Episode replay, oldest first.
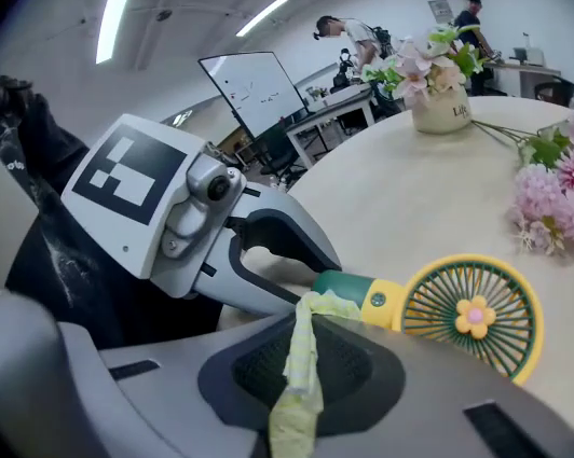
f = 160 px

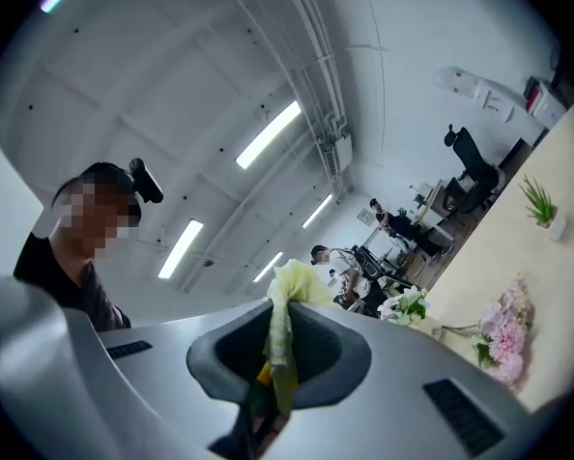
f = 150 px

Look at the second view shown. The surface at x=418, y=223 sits 2554 millimetres from the camera.
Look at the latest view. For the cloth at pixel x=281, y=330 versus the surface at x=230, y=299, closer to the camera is the cloth at pixel x=281, y=330.
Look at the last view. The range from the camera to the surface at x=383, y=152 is 2902 millimetres.
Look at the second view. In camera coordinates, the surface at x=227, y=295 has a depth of 4793 millimetres.
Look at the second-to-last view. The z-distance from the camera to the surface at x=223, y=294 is 104 millimetres.
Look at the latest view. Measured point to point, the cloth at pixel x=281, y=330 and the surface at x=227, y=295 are 5662 millimetres apart.
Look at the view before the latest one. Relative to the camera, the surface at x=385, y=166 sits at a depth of 234 millimetres.
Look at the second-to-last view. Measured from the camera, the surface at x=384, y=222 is 162 millimetres away.
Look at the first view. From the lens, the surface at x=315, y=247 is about 135 millimetres away.
